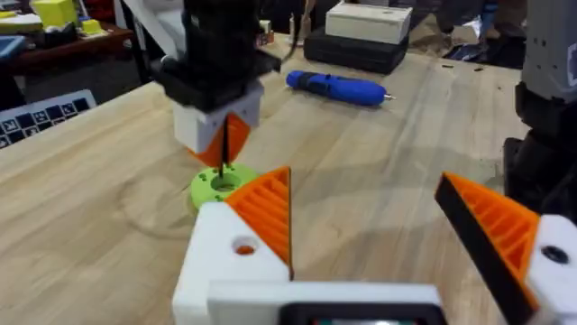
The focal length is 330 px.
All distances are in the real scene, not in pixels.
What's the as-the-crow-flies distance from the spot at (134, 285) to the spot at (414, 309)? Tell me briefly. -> They're about 29.9 centimeters apart.
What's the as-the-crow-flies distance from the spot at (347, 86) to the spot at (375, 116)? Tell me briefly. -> They're about 8.0 centimeters apart.
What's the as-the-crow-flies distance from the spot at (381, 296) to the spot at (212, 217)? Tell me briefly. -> They're about 7.6 centimeters apart.
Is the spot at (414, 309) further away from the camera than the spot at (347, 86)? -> no
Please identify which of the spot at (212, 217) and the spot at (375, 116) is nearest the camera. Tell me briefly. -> Pretty sure it's the spot at (212, 217).
